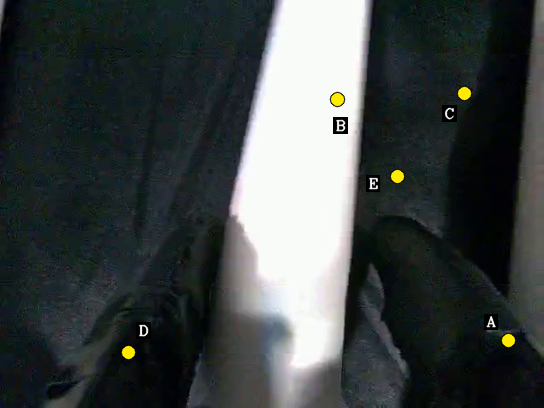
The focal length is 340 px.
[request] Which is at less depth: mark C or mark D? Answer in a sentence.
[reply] In the comparison between mark C and mark D, the closer to the camera is mark D.
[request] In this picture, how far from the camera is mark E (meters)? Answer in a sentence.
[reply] The depth of mark E is 0.118 m.
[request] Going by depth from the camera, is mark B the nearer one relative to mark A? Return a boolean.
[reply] False
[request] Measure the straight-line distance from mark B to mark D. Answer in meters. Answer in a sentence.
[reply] Mark D lies at a distance from mark B of about 0.087 m.
